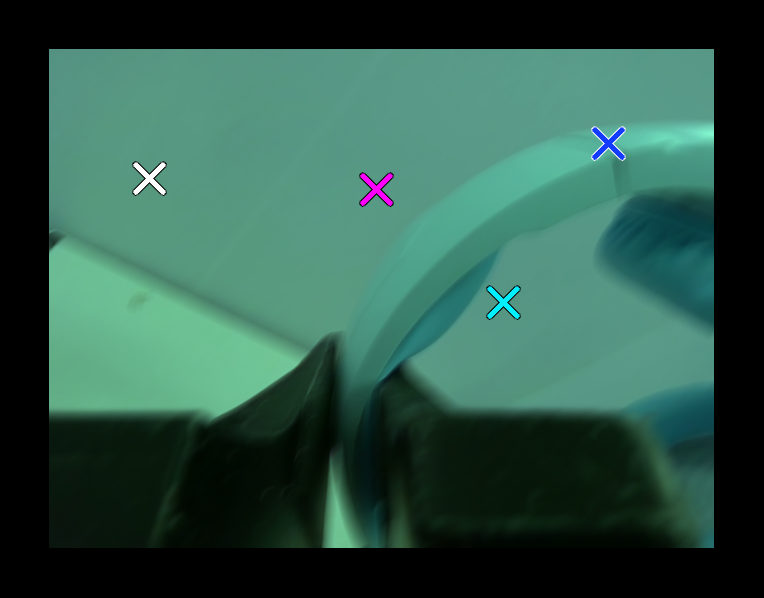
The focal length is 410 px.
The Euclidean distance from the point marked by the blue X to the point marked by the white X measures 70 cm.
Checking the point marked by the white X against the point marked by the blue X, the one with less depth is the point marked by the blue X.
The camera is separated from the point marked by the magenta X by 66 cm.
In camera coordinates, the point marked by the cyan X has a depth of 83 cm.
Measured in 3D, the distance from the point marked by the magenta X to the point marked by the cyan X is 36 cm.
